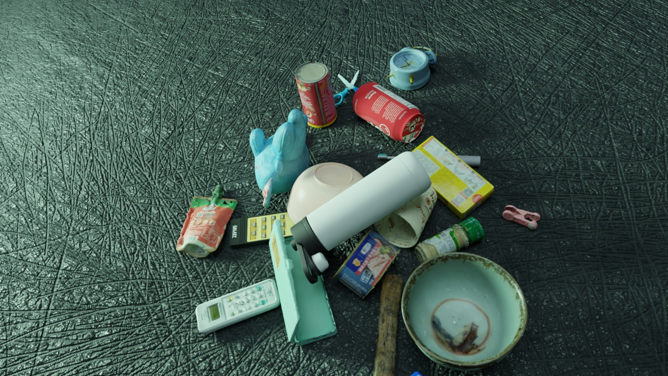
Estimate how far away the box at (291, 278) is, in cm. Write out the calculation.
Edge pixels: (279, 220), (306, 344)
Actual size across the view ≈ 19.6 cm
Size in the image = √((306 - 279)² + (344 - 220)²) = 127 px
Focal length ≈ 480 px
Depth = focal length × actual size / size in the image = 480 × 19.6 / 127 = 74.1 cm
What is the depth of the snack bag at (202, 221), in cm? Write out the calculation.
Edge pixels: (221, 185), (191, 256)
Actual size across the view ≈ 14.1 cm
Size in the image = √((221 - 191)² + (256 - 185)²) = 77 px
Depth = focal length × actual size / size in the image = 480 × 14.1 / 77 = 87.9 cm
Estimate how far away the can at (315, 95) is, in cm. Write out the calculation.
Edge pixels: (309, 62), (323, 127)
Actual size across the view ≈ 13.6 cm
Size in the image = √((323 - 309)² + (127 - 62)²) = 66 px
Depth = focal length × actual size / size in the image = 480 × 13.6 / 66 = 98.9 cm
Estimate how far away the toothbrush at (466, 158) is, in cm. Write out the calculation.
Edge pixels: (377, 155), (480, 162)
Actual size across the view ≈ 19.3 cm
Size in the image = √((480 - 377)² + (162 - 155)²) = 103 px
Depth = focal length × actual size / size in the image = 480 × 19.3 / 103 = 89.9 cm
